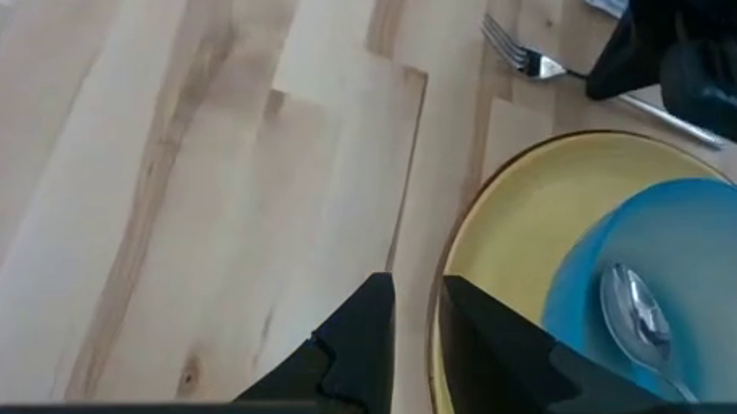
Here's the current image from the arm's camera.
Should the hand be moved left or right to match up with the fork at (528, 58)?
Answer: right
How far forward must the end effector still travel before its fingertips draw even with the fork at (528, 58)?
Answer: ~27.9 cm
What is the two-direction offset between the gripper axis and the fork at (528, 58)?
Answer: 9.8 cm right, 2.8 cm up
